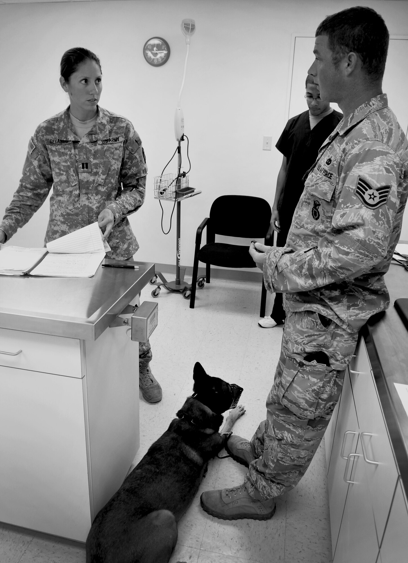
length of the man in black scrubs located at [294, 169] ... 147 cm.
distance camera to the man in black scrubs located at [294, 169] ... 356 cm.
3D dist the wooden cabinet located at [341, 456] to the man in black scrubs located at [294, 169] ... 181 cm.
